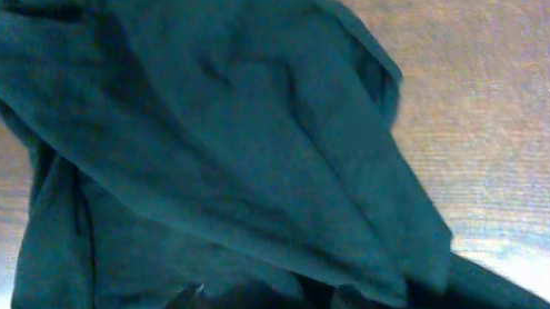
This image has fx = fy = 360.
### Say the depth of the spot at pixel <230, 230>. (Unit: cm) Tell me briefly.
The z-distance from the camera to the spot at pixel <230, 230> is 21.4 centimetres.

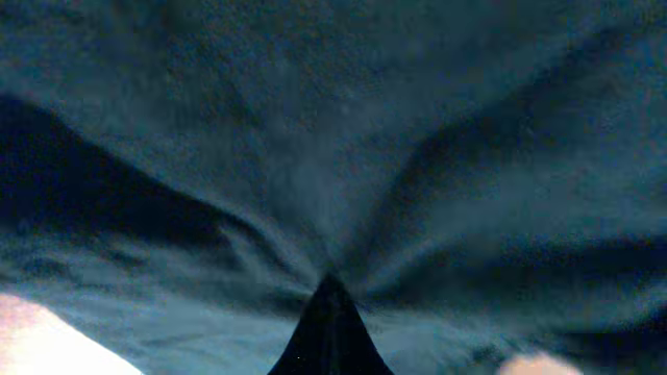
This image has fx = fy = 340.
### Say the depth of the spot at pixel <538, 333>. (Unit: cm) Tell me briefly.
The z-distance from the camera to the spot at pixel <538, 333> is 8.5 centimetres.

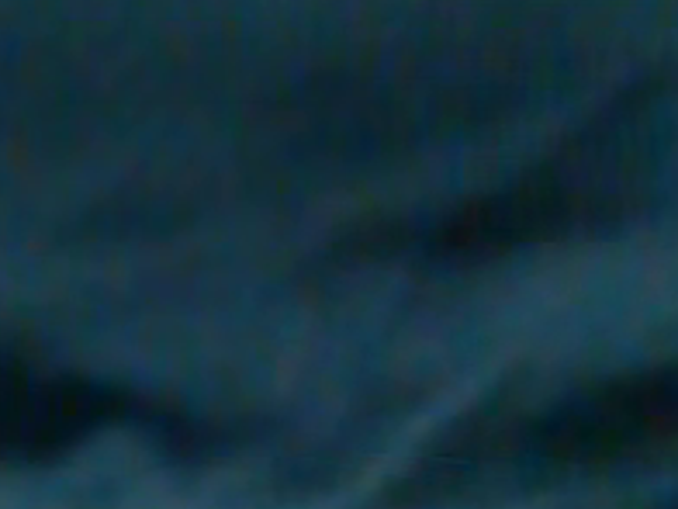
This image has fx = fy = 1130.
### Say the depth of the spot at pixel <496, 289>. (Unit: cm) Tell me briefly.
The z-distance from the camera to the spot at pixel <496, 289> is 15.6 centimetres.

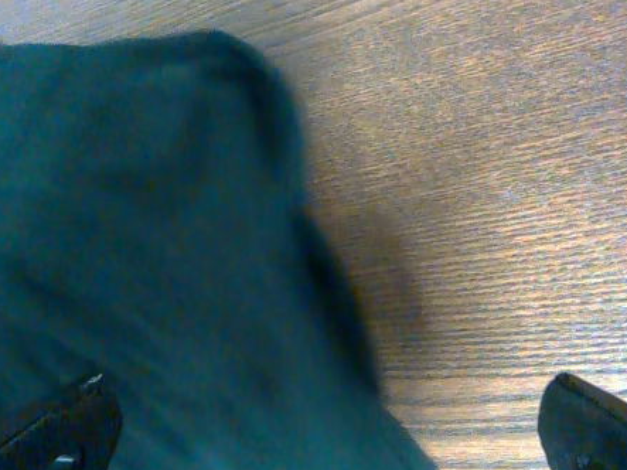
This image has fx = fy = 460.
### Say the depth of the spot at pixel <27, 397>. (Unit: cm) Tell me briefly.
The z-distance from the camera to the spot at pixel <27, 397> is 22.5 centimetres.

